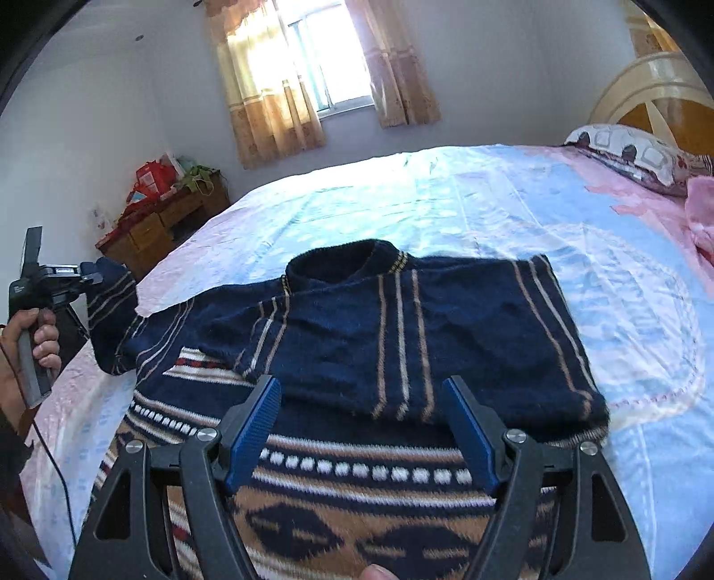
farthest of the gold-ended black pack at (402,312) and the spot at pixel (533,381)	No gold-ended black pack in this image.
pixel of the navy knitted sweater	(402,339)
